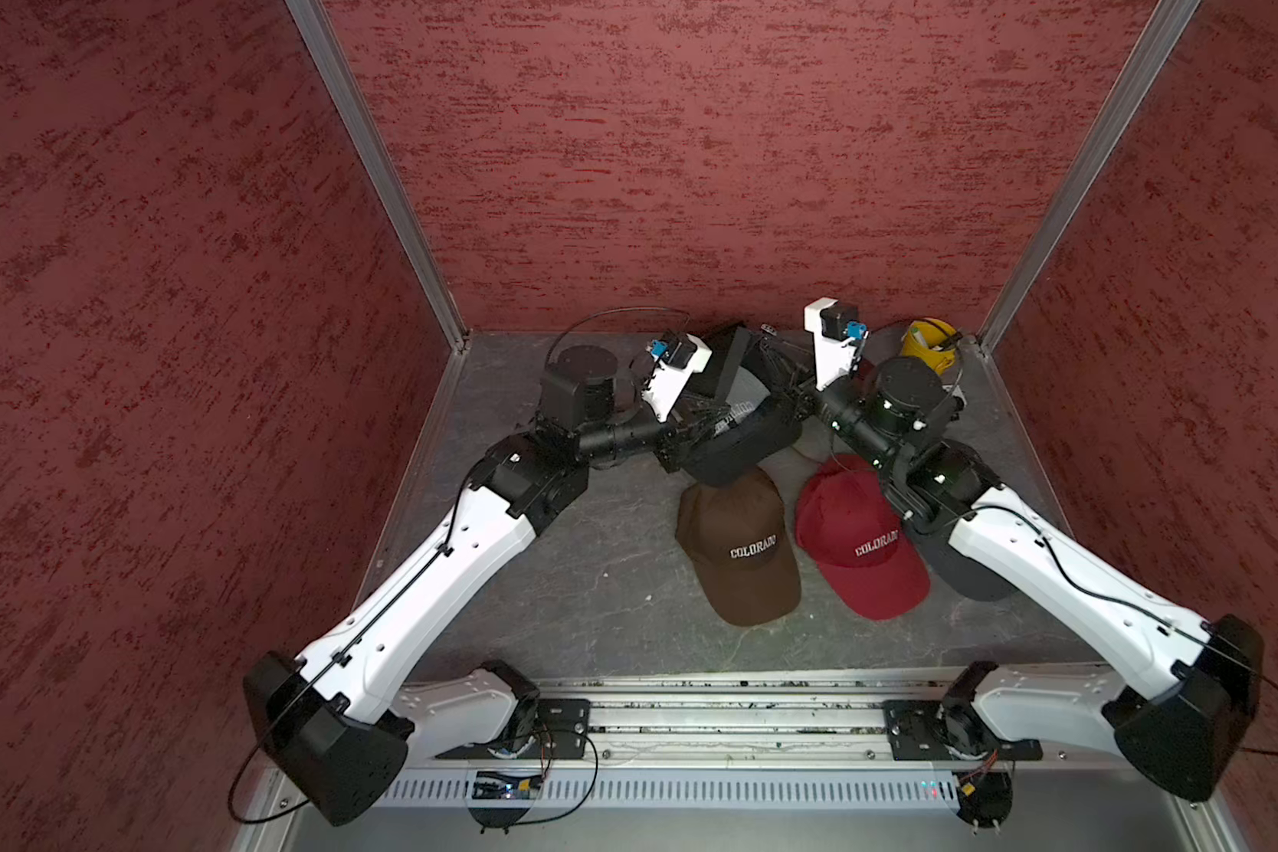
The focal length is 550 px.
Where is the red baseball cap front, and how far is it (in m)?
(853, 534), 0.856 m
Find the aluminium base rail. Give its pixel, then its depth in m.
(719, 720), 0.770 m
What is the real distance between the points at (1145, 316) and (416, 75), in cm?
116.8
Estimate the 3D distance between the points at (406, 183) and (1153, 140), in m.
1.21
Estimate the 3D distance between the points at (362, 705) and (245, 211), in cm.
62.3
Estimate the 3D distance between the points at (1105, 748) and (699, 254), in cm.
91.3
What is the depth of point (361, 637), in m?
0.41
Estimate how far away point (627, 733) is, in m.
0.77
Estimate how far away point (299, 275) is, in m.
0.78
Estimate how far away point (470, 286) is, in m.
1.17
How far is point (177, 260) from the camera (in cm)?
59.5
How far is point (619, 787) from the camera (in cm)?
71.7
